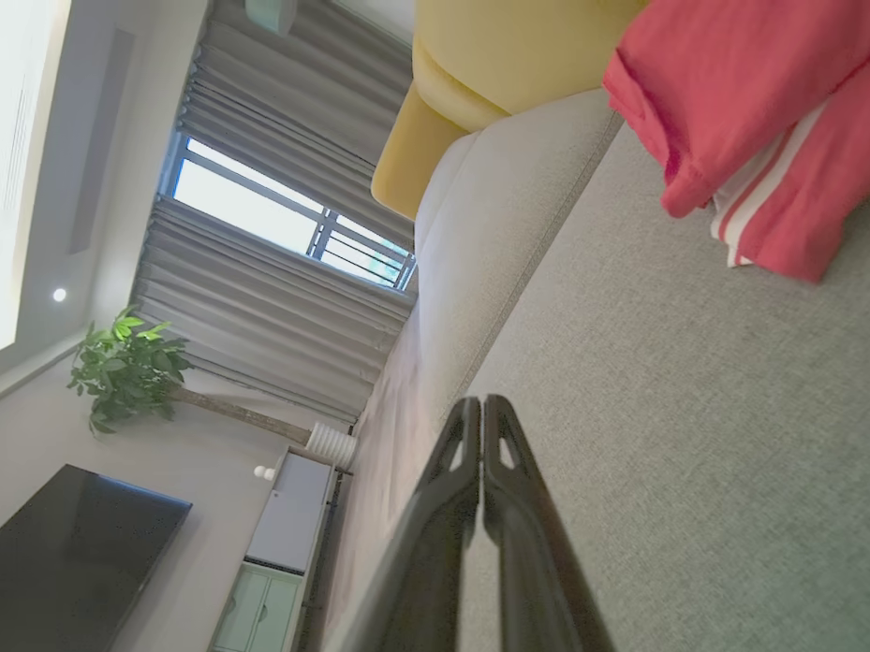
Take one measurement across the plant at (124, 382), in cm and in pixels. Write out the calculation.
Real span ≈ 77.1 cm
Endpoints: (105, 433), (147, 324)
Span in the image = sqrt((147 - 105)^2 + (433 - 324)^2) = 117 px
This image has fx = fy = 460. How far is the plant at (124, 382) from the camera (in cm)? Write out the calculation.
Distance = focal length * real span / span in the image = 460 * 77.1 / 117 = 303.1 cm
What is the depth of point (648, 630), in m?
0.163
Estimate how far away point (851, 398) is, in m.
0.133
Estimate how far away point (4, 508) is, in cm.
223.0
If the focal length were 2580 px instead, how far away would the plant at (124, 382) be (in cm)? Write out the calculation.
Distance = focal length * real span / span in the image = 2580 * 77.1 / 117 = 1700.2 cm
